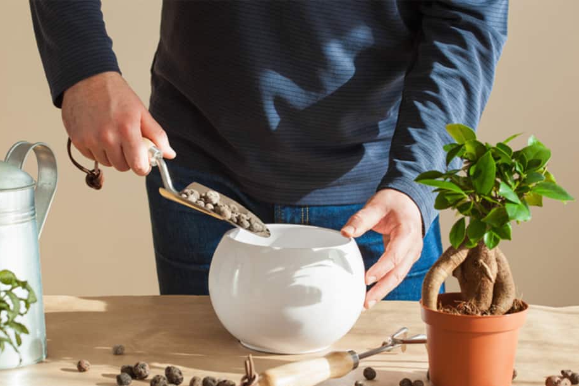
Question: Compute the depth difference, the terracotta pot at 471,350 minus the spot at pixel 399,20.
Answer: -0.46 metres.

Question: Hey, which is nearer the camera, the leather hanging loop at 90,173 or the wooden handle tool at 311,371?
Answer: The wooden handle tool.

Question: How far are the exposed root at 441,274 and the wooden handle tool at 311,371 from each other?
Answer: 0.18 metres.

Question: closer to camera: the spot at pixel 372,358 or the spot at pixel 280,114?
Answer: The spot at pixel 372,358.

